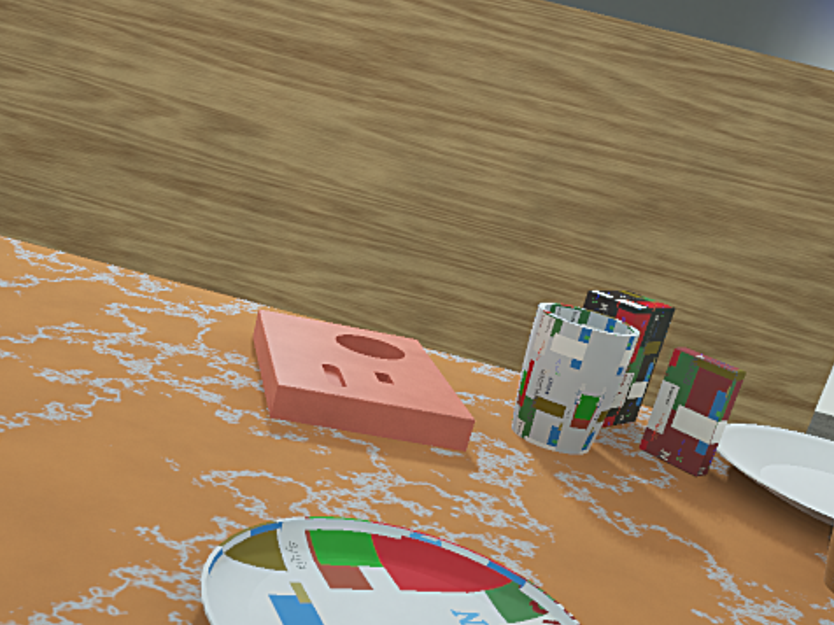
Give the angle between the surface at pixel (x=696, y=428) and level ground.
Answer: 90 degrees
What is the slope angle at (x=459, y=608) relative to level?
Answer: 0 degrees
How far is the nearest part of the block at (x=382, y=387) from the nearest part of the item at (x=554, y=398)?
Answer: 2 inches
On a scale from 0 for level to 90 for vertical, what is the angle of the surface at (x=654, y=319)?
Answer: 90 degrees
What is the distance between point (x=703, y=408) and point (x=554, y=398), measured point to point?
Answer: 4 inches
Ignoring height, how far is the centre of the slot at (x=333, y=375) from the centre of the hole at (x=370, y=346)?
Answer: 3 inches
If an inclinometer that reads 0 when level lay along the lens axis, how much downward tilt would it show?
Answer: 12 degrees
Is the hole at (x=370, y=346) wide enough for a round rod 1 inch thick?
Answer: yes
